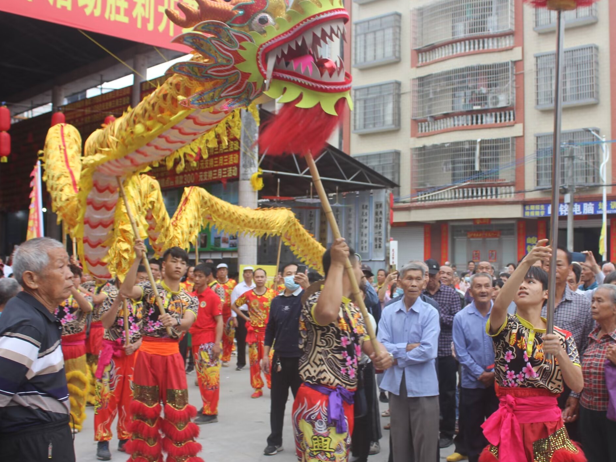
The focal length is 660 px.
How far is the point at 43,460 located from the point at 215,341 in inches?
166

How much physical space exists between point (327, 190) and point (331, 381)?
15.2m

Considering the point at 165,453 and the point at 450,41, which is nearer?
the point at 165,453

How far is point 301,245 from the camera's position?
11790 mm

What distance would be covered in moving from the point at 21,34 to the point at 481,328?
1471cm

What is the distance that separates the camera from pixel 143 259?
5.12m

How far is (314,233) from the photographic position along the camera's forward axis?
21.1m

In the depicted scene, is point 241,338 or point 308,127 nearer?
point 308,127

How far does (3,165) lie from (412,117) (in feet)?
47.6

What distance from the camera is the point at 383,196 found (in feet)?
60.2

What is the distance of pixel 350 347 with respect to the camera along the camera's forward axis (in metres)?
3.57

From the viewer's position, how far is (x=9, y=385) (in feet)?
8.77

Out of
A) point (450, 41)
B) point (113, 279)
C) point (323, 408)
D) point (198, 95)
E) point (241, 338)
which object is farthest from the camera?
point (450, 41)

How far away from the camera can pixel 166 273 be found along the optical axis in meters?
5.42

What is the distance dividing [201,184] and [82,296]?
34.9 feet

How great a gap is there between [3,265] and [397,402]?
9398mm

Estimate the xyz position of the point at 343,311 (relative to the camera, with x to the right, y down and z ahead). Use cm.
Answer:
(20, 45, 362)

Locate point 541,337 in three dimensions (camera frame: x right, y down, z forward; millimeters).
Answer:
(1275, 583, 3517)

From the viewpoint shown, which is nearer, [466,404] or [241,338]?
[466,404]

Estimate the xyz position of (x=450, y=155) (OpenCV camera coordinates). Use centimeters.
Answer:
(497, -264, 2266)

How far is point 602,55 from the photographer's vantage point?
19.9 m

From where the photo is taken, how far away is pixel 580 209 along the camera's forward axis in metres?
20.1

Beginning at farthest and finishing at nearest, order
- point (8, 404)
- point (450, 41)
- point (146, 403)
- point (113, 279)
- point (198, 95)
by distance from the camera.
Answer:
1. point (450, 41)
2. point (113, 279)
3. point (146, 403)
4. point (198, 95)
5. point (8, 404)
